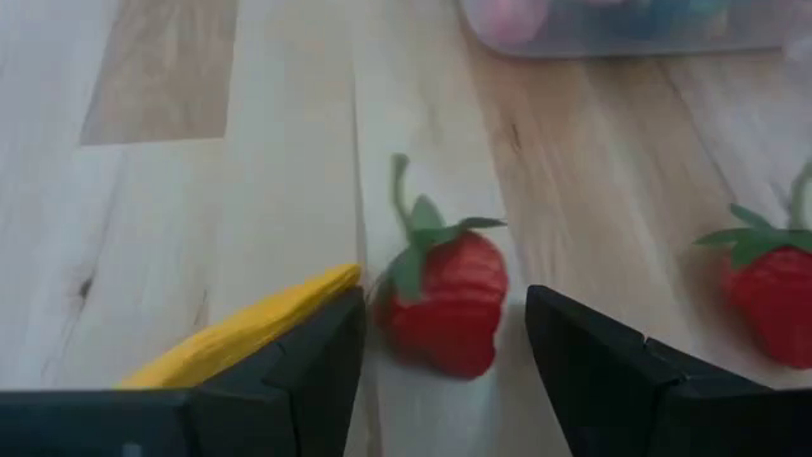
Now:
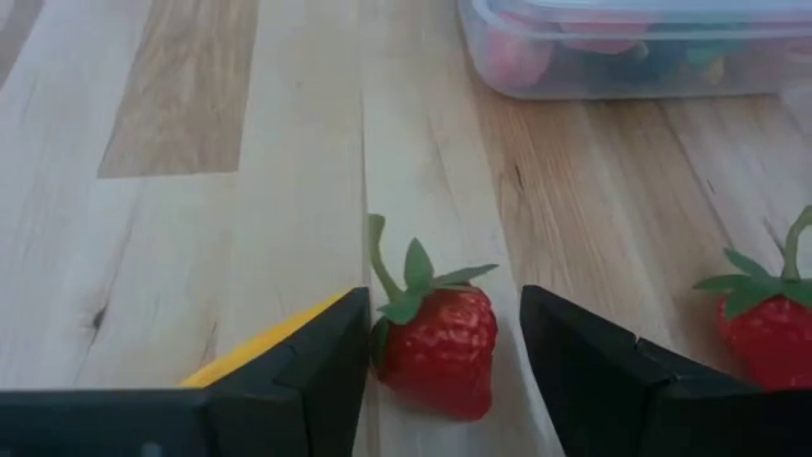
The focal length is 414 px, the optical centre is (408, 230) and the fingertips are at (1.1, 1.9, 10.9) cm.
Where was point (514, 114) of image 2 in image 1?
[510, 74]
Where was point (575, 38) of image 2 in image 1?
out of view
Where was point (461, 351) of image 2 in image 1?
[468, 304]
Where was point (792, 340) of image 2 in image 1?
[799, 288]
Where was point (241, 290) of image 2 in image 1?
[231, 257]
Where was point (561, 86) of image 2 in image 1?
[559, 43]
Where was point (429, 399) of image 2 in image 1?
[429, 353]
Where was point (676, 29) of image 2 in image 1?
out of view
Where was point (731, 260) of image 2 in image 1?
[735, 214]
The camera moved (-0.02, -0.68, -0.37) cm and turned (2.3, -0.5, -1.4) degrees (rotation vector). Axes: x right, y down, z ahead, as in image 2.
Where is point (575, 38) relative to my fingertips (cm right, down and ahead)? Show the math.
Same point in image 1: out of view, so can't triangulate
Depth by eye: about 12.6 cm
Right of the camera = (x - centre x) * depth / focal length = (575 - 408) * 12.6 / 414 = 5.1 cm
Down from the camera = (y - centre y) * depth / focal length = (38 - 230) * 12.6 / 414 = -5.8 cm
Offset = (right, down, depth) - fingertips = (5.1, -5.8, 12.6) - (1.1, 1.9, 10.9) = (4.0, -7.7, 1.7) cm
Between the fingers? no
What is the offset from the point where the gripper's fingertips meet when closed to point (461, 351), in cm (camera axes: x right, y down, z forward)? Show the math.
Same point in image 1: (468, 304)
Lens distortion: small
Corrected for the turn = (468, 304) rotated by (-2.3, 0.5, 1.4) degrees = (470, 323)
Shift in y = 323 - 351 = -28 px
Pixels from centre = 323 - 230 = 93 px
Depth = (focal length * move down - pixels from centre * move ahead) / shift = (414 * (-0.68) - 93 * (-0.37)) / (-28) = (-281.52 - (-34.41)) / (-28) = -247.11 / (-28) = 8.8 cm
Right of the camera = (x - centre x) * depth / focal length = (461 - 408) * 8.8 / 414 = 1.1 cm
Down from the camera = (y - centre y) * depth / focal length = (351 - 230) * 8.8 / 414 = 2.6 cm
Offset = (right, down, depth) - fingertips = (1.1, 2.6, 8.8) - (1.1, 1.9, 10.9) = (0.0, 0.7, -2.1) cm
Between the fingers? yes
